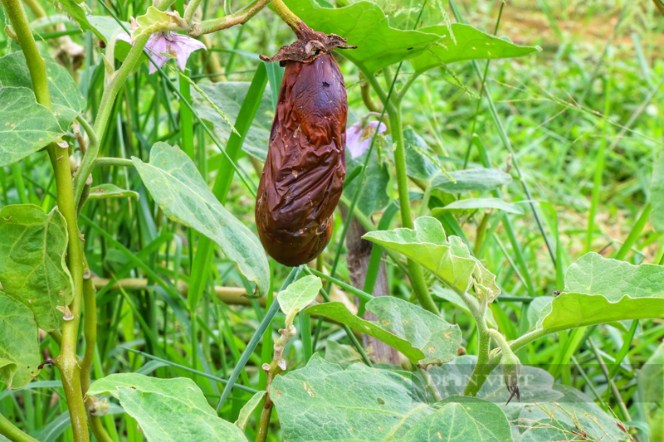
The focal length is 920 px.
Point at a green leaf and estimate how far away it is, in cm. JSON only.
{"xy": [346, 403], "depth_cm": 58.3}
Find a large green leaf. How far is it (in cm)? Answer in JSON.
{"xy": [202, 209], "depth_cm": 61.2}
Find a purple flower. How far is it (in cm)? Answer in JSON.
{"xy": [168, 47], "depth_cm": 67.6}
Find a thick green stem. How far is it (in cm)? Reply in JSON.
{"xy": [405, 206], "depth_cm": 77.9}
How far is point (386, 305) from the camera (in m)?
0.674
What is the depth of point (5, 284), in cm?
60.5
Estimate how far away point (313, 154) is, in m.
0.598
